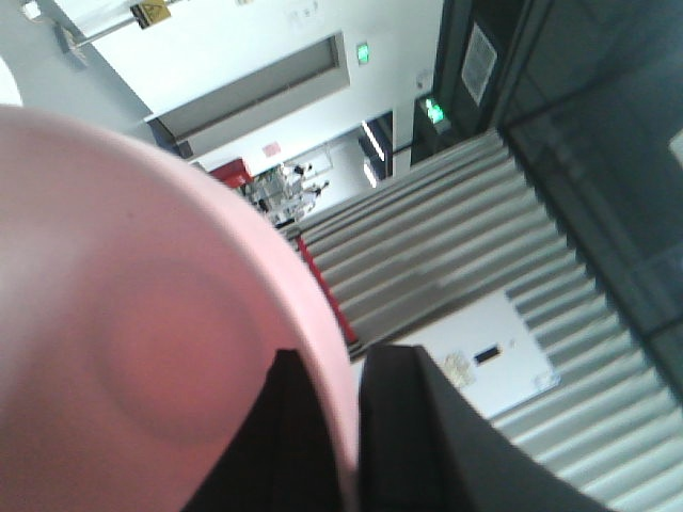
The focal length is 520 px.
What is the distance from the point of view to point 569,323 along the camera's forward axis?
3124 mm

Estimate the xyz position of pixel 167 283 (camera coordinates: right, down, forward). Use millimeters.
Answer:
(-51, 12, 157)

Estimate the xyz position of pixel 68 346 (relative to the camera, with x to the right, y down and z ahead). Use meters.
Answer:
(-0.080, 0.030, 0.157)

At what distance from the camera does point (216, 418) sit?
15.7 cm

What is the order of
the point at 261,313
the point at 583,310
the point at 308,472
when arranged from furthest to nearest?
the point at 583,310 → the point at 261,313 → the point at 308,472

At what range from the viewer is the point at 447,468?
7.3cm

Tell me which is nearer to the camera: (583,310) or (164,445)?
(164,445)

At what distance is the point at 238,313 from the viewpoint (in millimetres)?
156

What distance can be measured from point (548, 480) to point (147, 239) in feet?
0.385

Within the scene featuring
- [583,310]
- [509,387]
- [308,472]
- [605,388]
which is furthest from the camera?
[583,310]

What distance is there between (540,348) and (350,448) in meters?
2.979

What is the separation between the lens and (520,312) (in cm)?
321.8

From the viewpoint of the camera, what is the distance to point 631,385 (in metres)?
2.926

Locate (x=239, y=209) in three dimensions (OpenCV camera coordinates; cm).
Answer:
(-2.0, -0.7, 10.7)

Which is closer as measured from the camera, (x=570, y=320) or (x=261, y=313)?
(x=261, y=313)

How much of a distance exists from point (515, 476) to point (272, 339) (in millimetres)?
90

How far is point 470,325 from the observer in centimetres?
289.4

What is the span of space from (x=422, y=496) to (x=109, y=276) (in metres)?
0.118

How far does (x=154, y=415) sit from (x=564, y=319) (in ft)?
10.855

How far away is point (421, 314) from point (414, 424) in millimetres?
3478

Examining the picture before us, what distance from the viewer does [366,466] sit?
0.080 m

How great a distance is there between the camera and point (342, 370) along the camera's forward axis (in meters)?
0.096

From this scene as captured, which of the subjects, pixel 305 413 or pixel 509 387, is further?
pixel 509 387
